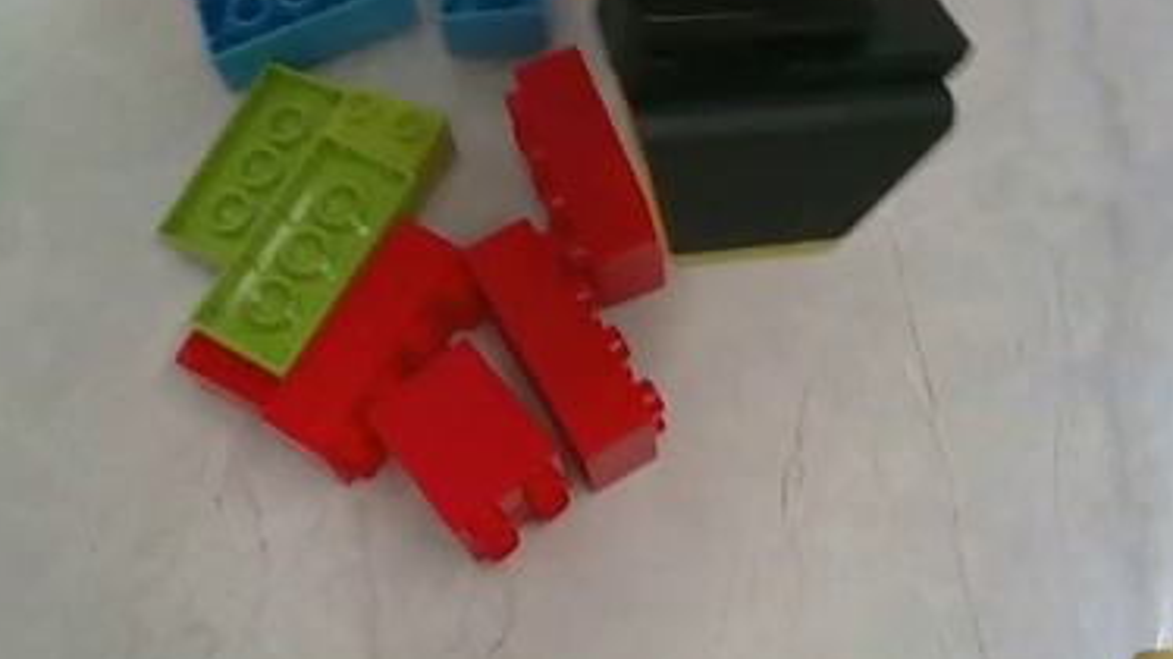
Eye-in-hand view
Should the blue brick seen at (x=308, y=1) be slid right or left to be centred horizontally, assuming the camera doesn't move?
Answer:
Right.
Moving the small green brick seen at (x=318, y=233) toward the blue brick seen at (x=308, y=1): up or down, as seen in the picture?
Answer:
Up.
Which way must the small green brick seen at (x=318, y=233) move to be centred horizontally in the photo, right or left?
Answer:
Right.
